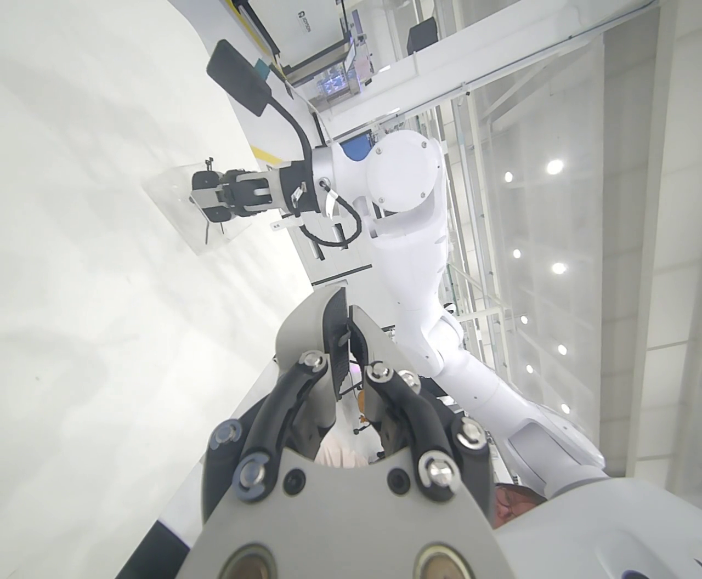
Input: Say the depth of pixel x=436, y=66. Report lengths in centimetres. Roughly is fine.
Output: 253
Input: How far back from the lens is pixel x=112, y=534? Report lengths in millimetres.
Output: 171
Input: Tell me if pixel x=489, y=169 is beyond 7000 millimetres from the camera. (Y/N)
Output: N.
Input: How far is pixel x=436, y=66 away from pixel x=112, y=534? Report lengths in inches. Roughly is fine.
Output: 143
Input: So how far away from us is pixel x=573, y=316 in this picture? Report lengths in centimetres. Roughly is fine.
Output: 327
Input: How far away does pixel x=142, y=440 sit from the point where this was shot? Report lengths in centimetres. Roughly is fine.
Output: 20
